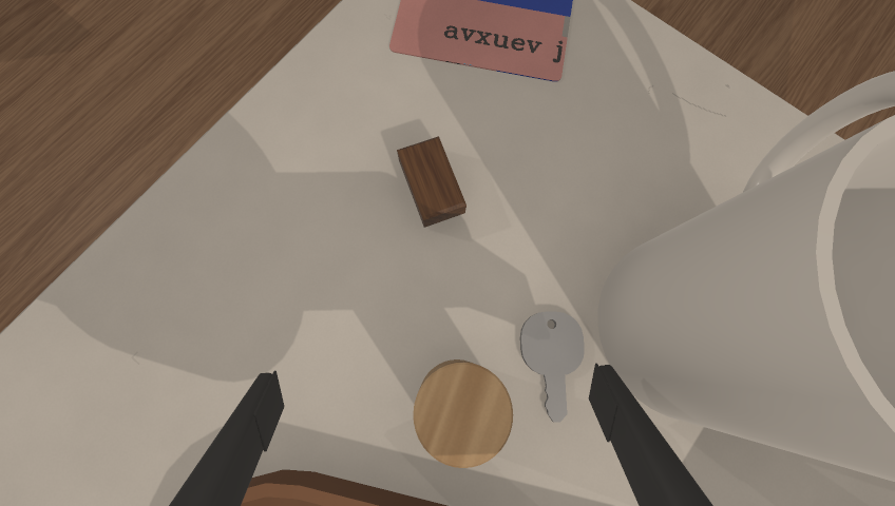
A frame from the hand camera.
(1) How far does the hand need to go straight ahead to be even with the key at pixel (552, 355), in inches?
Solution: 1 in
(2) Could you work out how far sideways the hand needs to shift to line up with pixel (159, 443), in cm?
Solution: Left: 11 cm
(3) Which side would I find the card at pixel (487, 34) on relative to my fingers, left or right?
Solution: Right
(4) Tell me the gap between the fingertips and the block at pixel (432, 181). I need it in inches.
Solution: 3 in
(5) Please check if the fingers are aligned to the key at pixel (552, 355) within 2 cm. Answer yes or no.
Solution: No
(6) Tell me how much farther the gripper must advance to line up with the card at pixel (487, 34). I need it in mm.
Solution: 125 mm
